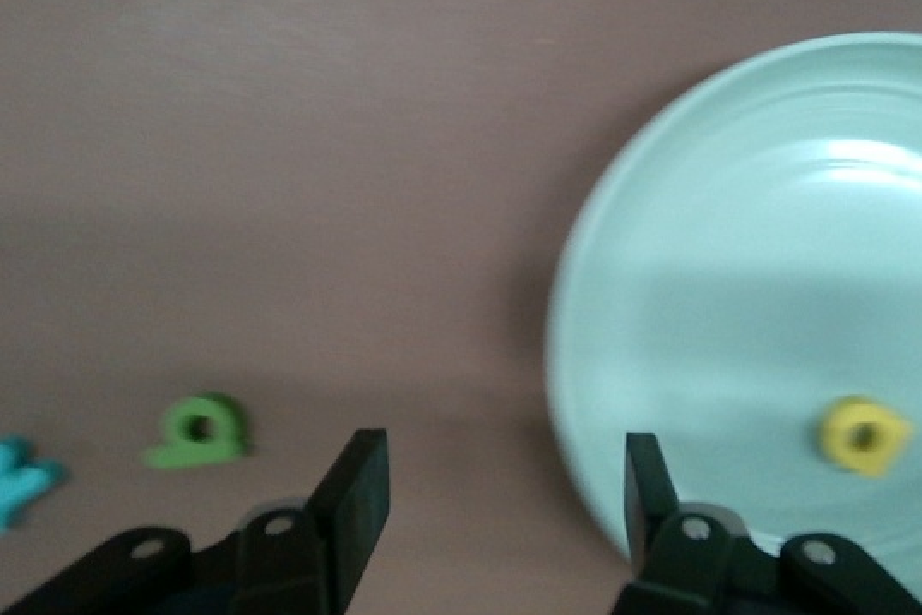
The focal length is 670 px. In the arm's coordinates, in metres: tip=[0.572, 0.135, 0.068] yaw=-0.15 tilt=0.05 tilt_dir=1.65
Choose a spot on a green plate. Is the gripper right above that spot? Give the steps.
Green plate: pixel (859, 214)
Where the gripper would land: (522, 380)
Error right in the image ≈ 0.115 m
Error up in the image ≈ 0.057 m
Image right, in the arm's axes = (cos(yaw), sin(yaw)) = (cos(-0.15), sin(-0.15)) = (0.989, -0.149)
Image up, in the arm's axes = (-sin(yaw), cos(yaw)) = (0.149, 0.989)
Move = error right × image right + error up × image up = 0.115 × (0.989, -0.149) + 0.057 × (0.149, 0.989) = (0.122, 0.039) m
Target = tip + move = (0.572, 0.135) + (0.122, 0.039) = (0.694, 0.174) m
Length of the move = √(0.122² + 0.039²) = 0.128 m
Lined up (within 0.02 m)? 0.128 ≥ 0.02, so no
